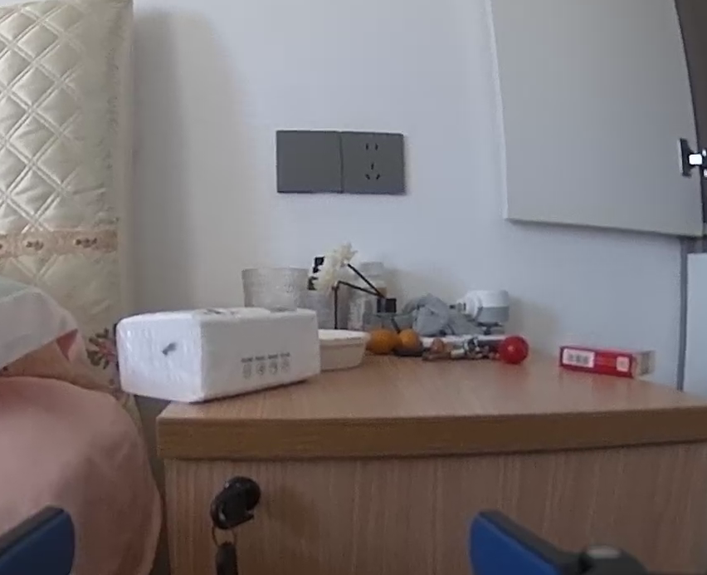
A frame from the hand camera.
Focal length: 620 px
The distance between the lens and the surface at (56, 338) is 19 inches.
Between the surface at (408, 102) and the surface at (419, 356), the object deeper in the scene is the surface at (408, 102).
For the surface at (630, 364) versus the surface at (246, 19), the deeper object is the surface at (246, 19).
